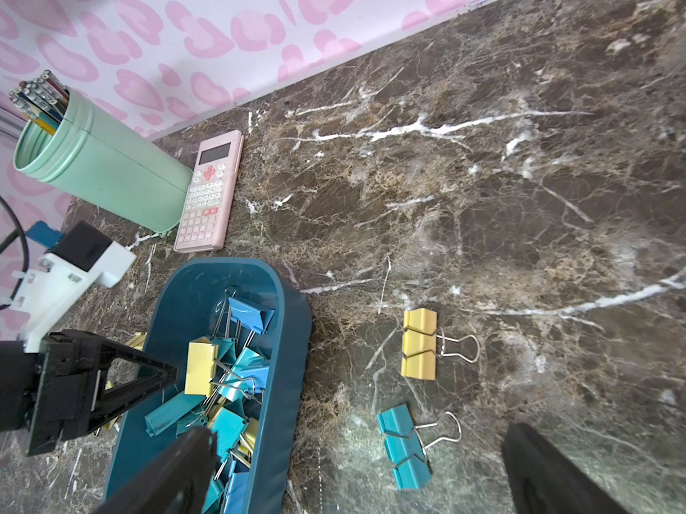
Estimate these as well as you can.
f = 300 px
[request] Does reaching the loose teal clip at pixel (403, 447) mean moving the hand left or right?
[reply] right
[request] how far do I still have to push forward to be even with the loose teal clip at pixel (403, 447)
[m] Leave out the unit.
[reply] 0.08
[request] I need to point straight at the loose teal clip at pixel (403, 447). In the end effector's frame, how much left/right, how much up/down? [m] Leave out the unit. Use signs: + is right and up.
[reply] [0.03, -0.12]
